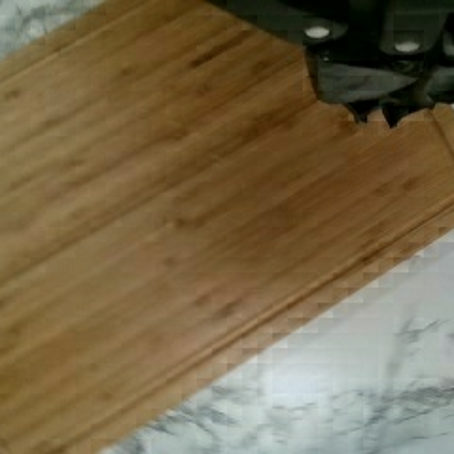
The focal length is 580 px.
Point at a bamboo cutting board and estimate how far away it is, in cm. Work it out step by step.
Location: (133, 209)
Edge pixels: (64, 29), (248, 355)
Span in pixels = sqrt((248 - 64)^2 + (355 - 29)^2) = 374 px
True span ≈ 28.8 cm
Depth = focal length * true span / span in pixels = 580 * 28.8 / 374 = 44.7 cm
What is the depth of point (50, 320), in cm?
40.9
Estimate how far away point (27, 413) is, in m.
0.398
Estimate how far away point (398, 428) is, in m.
0.412
